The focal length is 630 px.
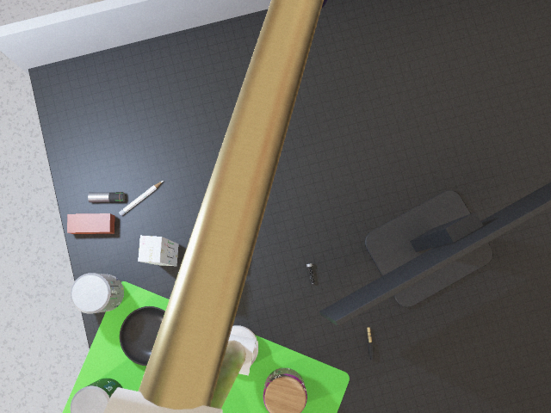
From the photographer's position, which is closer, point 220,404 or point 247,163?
point 247,163

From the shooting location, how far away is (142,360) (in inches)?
48.07

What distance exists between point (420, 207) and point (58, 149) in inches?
29.63

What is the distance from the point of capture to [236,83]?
1.309m

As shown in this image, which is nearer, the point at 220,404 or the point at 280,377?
the point at 220,404

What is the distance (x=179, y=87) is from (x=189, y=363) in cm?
97.5

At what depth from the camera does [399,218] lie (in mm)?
1261

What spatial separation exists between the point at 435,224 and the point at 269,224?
335 mm

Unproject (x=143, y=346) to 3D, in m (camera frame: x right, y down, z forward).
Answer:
(-0.261, 0.276, 1.235)

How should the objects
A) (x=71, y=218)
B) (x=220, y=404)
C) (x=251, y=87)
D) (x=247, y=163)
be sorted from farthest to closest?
1. (x=71, y=218)
2. (x=220, y=404)
3. (x=251, y=87)
4. (x=247, y=163)

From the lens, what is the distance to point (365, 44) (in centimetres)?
131.9

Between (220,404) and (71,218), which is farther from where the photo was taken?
(71,218)

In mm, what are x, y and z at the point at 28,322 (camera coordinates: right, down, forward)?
(-794, 373, 2014)

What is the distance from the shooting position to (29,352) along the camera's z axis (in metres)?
2.002

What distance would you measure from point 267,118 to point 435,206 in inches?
32.31

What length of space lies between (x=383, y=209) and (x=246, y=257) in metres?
0.844

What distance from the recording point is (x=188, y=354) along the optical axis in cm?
41.4

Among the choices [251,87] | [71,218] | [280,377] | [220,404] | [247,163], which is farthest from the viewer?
[71,218]

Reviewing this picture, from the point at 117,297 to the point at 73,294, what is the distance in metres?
0.088

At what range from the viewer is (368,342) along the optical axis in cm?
123.3

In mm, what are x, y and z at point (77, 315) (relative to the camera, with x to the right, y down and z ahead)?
(-640, 351, 2016)

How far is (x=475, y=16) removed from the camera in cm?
132.6

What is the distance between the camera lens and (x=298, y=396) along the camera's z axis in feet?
3.650
